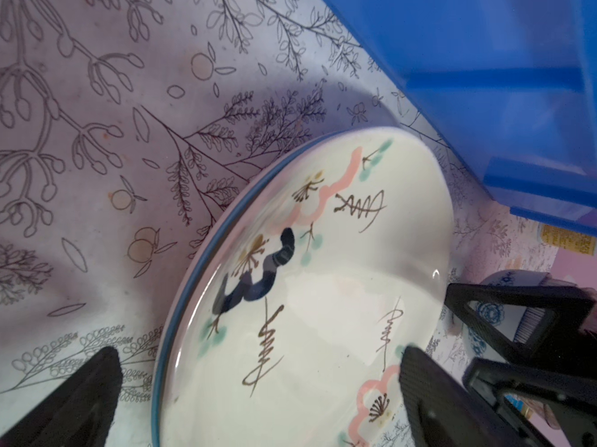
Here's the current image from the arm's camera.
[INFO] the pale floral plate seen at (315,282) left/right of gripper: right
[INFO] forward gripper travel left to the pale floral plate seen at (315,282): 6 cm
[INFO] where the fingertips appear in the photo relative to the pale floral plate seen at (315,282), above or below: below
